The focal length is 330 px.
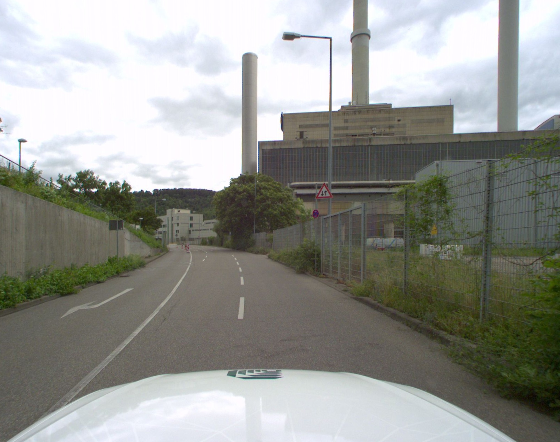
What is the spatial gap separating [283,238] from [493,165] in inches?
880

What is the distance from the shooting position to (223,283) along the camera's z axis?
40.7ft

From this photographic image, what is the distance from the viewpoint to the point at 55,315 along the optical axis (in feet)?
22.9

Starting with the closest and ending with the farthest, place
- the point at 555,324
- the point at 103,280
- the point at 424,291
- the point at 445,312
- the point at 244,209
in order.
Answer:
the point at 555,324
the point at 445,312
the point at 424,291
the point at 103,280
the point at 244,209

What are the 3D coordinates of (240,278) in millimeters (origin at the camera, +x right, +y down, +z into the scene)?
(-1756, 2488, 14183)

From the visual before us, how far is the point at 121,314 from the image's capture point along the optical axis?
7.11 m

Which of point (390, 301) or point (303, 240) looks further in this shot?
point (303, 240)

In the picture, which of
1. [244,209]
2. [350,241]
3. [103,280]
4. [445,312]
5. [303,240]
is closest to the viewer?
[445,312]

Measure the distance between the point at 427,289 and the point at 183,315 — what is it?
502 cm

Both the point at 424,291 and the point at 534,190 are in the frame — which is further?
the point at 424,291

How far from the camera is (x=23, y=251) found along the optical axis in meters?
10.3

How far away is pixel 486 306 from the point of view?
5222mm

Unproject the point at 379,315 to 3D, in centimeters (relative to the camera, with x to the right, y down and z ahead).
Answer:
(207, 200, 718)

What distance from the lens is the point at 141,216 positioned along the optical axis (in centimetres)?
5612

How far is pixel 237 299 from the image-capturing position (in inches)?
347

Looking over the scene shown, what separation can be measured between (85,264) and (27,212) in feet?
18.0

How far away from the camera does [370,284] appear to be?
938 centimetres

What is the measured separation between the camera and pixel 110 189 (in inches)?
1501

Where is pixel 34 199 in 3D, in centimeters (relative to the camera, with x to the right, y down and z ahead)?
(-878, -76, 1117)

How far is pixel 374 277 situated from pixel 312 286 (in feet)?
9.17

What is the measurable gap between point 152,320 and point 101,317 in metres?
1.28

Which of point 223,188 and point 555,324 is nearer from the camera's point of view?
point 555,324

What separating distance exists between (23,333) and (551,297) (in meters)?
7.54
